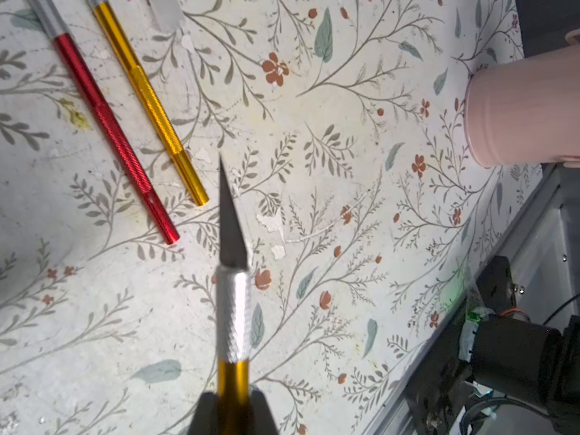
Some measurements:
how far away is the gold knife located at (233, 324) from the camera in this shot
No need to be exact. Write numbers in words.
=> Seventy-nine millimetres.
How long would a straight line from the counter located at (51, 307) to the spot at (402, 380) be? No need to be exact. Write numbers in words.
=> Two hundred seventy-five millimetres.
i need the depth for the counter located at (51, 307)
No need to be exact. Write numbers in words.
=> One hundred thirty-three millimetres.
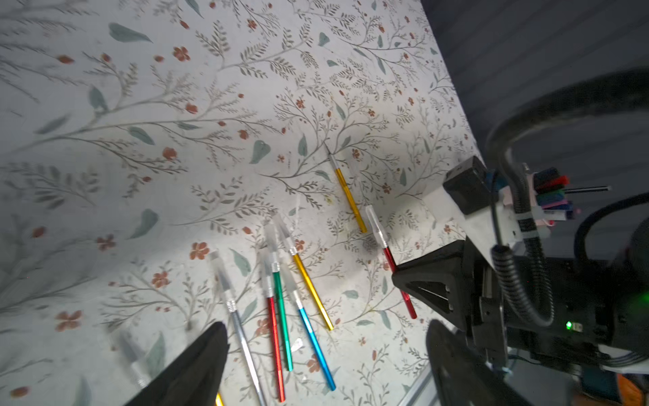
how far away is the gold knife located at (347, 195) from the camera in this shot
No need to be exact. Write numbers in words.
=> Three hundred twenty-one millimetres.
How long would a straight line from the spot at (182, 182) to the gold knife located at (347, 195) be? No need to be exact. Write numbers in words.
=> One hundred ninety-eight millimetres.
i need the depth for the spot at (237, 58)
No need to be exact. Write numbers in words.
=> Two hundred eighty-one millimetres.
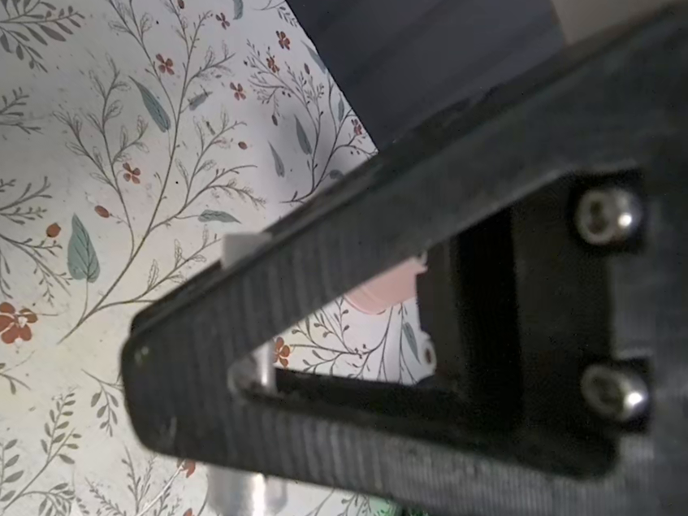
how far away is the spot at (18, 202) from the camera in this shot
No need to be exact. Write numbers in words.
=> Two hundred thirty millimetres.
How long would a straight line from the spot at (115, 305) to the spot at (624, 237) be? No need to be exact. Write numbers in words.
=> Two hundred thirty-two millimetres.
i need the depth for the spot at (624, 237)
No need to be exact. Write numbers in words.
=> Seventy millimetres.
